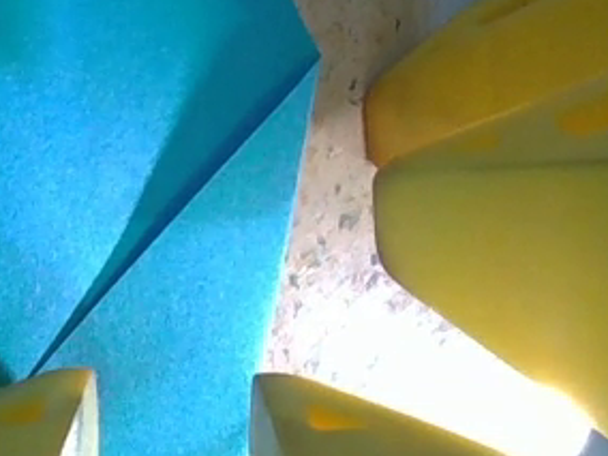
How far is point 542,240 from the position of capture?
0.091 meters

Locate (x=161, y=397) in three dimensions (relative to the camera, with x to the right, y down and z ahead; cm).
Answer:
(-1.8, 2.1, 10.8)

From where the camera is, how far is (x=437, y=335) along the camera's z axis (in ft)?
0.578

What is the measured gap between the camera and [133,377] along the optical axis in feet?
0.338

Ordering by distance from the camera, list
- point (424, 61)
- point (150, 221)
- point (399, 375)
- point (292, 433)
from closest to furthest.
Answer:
point (292, 433) < point (150, 221) < point (424, 61) < point (399, 375)

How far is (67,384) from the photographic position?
0.279ft

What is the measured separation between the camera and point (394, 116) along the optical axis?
0.139m

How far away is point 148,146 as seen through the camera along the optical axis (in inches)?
3.80

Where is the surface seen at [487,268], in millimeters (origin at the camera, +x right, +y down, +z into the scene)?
(20, 4, 98)

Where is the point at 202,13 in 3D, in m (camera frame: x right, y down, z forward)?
(-0.012, -0.026, 0.099)

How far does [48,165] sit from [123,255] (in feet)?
0.053

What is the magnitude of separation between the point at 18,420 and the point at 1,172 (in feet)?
0.078

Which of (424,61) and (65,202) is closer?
(65,202)

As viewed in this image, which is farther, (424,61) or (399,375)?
(399,375)

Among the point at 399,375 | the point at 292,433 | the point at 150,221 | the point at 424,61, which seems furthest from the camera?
the point at 399,375

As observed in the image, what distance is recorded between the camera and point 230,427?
0.121 meters

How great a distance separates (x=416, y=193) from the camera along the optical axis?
0.332 feet

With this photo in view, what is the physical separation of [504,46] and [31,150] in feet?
0.266

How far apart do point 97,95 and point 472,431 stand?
0.448 ft

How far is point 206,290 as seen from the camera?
111 mm

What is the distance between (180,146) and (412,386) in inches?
3.45
